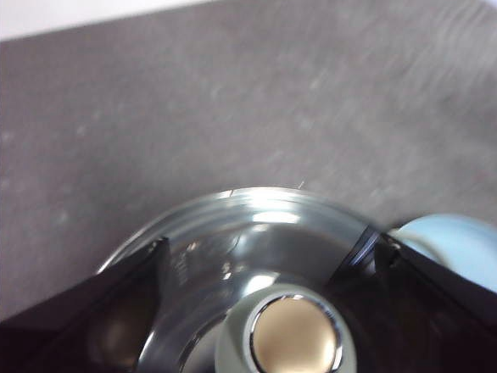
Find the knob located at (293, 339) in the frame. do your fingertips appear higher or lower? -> Higher.
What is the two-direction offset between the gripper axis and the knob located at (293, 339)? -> 0.9 cm right, 5.8 cm down.
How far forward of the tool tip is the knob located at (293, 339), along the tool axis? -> ~1.8 cm.
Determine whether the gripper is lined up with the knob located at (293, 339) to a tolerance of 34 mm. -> No.
